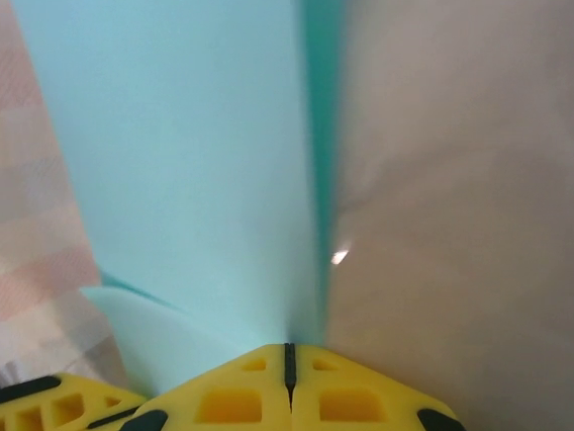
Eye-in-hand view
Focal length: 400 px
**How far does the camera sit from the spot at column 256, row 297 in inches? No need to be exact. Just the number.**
4

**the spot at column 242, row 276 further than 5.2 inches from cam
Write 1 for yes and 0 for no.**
0

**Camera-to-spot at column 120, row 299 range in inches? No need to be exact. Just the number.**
6

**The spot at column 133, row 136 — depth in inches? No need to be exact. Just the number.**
4

